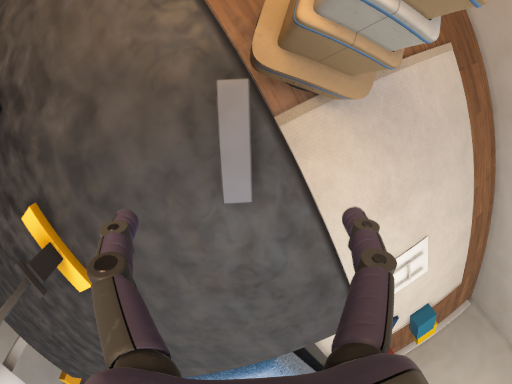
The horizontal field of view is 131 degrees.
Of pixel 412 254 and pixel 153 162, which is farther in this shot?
pixel 412 254

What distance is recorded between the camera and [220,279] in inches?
11.54

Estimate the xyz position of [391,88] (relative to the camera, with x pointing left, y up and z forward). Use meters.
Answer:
(-0.702, 0.536, 0.929)

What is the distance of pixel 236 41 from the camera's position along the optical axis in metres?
0.825

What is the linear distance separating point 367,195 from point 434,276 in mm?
1381

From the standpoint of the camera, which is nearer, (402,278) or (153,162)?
(153,162)

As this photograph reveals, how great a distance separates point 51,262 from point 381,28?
2.515 feet

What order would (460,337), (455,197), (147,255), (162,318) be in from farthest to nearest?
(460,337), (455,197), (162,318), (147,255)

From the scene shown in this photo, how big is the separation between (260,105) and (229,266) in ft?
0.667

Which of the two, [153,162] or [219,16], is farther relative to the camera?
[219,16]

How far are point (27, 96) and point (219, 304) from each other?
1.386ft

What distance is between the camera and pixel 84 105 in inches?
7.59

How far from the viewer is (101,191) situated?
232 millimetres

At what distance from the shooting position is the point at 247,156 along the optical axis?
0.206m

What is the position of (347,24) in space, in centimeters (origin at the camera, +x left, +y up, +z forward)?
(-22.5, 41.1, 41.0)

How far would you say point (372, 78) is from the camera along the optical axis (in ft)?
2.416

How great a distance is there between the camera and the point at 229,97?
0.607 feet

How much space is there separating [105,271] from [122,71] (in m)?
0.215

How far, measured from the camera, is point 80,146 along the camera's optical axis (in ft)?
0.687

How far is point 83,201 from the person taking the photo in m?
0.234

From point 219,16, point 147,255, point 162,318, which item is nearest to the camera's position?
point 147,255

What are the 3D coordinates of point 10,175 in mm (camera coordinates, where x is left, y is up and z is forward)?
(397, 27, 204)

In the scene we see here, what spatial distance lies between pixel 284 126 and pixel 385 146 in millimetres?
570
